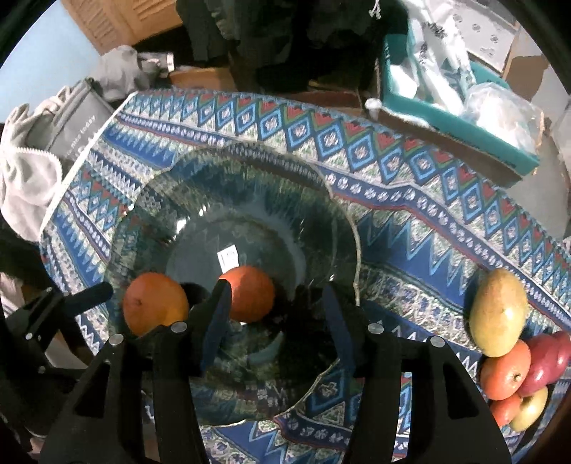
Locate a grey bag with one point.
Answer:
(68, 124)

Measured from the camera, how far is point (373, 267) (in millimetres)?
152

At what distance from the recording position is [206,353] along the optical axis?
69 millimetres

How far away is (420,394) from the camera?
0.151 ft

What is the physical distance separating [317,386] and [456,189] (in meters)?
0.21

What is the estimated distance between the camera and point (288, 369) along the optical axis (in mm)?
154

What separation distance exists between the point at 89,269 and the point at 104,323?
0.308 ft

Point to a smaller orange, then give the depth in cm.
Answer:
(250,293), 15.5 cm

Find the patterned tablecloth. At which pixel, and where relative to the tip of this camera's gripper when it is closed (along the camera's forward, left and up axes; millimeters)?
(410,222), offset (23, -106, 43)

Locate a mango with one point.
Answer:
[498, 312]

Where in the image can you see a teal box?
(463,100)

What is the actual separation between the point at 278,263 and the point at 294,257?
0.62 inches

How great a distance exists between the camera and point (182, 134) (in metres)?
0.28

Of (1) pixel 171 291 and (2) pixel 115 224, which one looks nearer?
(1) pixel 171 291

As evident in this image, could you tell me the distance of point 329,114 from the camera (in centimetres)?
21.7

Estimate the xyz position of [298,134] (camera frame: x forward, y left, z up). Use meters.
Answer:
(0.223, -0.025, 0.105)

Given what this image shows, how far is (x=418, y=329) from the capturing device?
0.13 meters

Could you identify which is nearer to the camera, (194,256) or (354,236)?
(354,236)

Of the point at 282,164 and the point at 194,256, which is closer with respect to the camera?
the point at 282,164

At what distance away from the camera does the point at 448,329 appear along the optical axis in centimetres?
13.3

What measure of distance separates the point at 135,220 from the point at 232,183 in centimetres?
12.0

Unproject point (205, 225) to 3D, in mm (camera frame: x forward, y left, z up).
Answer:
(226, 75, 6)
